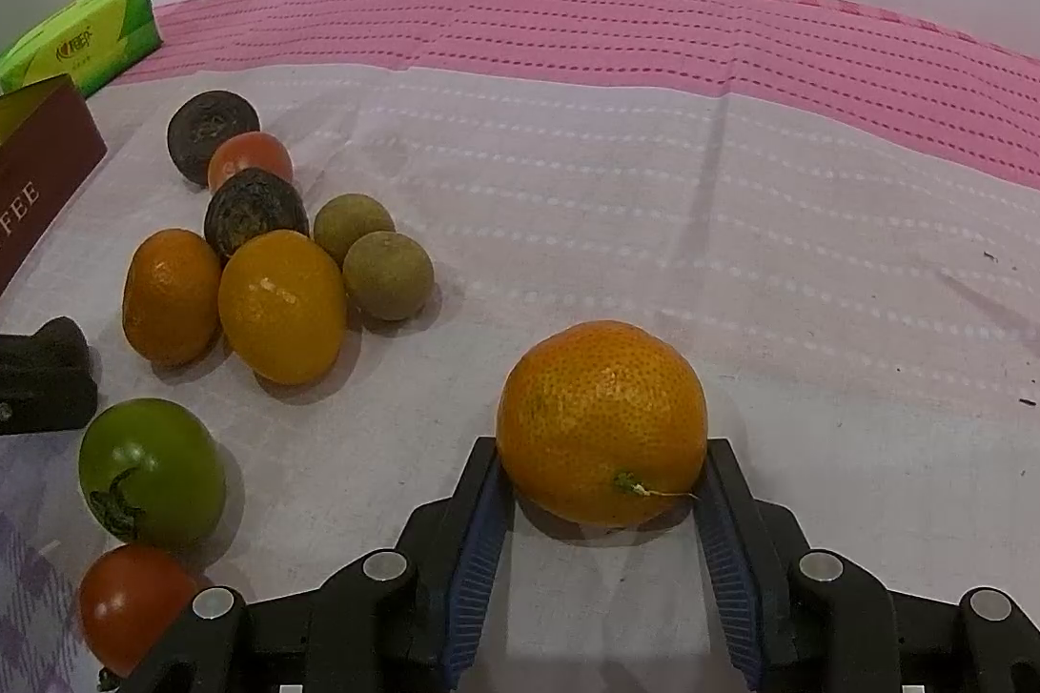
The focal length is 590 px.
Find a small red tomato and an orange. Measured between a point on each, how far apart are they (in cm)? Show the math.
Small red tomato: at (254, 149), depth ≈ 17.1 cm
Orange: at (599, 416), depth ≈ 9.9 cm
Difference in the image plane ≈ 13.7 cm
Depth difference = 17.1 - 9.9 = 7.2 cm
Total distance = √(difference in the image plane² + depth difference²) = √(13.7² + 7.2²) = 15.5 cm
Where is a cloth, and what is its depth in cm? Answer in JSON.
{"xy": [1007, 321], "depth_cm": 15.4}
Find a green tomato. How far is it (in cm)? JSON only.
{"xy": [149, 463], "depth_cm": 9.3}
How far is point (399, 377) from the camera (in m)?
0.145
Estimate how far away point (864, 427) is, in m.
0.134
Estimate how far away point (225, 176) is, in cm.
16.5
